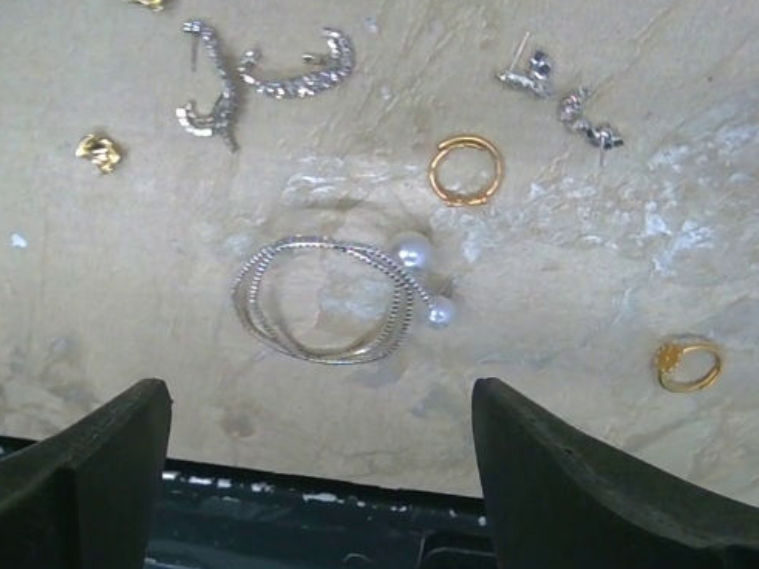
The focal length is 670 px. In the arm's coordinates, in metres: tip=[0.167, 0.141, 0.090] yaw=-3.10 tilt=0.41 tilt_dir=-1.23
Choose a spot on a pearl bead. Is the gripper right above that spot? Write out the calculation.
Pearl bead: pixel (411, 246)
Going straight down, the gripper lands at: (354, 244)
Error right in the picture ≈ 0.019 m
Error up in the picture ≈ 0.000 m
Picture right, in the arm's axes = (cos(yaw), sin(yaw)) = (cos(-3.10), sin(-3.10)) = (-0.999, -0.042)
Picture up, in the arm's axes = (-sin(yaw), cos(yaw)) = (0.042, -0.999)
Move = error right × picture right + error up × picture up = 0.019 × (-0.999, -0.042) + 0.000 × (0.042, -0.999) = (-0.019, -0.001) m
Target = tip + move = (0.167, 0.141) + (-0.019, -0.001) = (0.148, 0.140) m
Length of the move = √((-0.019)² + (-0.001)²) = 0.019 m
Lined up (within 0.02 m)? 0.019 < 0.02, so yes
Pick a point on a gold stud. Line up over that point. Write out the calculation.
Gold stud: pixel (98, 149)
Going straight down, the gripper lands at: (354, 244)
Error right in the picture ≈ -0.083 m
Error up in the picture ≈ 0.030 m
Picture right, in the arm's axes = (cos(yaw), sin(yaw)) = (cos(-3.10), sin(-3.10)) = (-0.999, -0.042)
Picture up, in the arm's axes = (-sin(yaw), cos(yaw)) = (0.042, -0.999)
Move = error right × picture right + error up × picture up = -0.083 × (-0.999, -0.042) + 0.030 × (0.042, -0.999) = (0.084, -0.026) m
Target = tip + move = (0.167, 0.141) + (0.084, -0.026) = (0.251, 0.115) m
Length of the move = √(0.084² + (-0.026)²) = 0.088 m
Already lined up (within 0.02 m)? 0.088 ≥ 0.02, so no
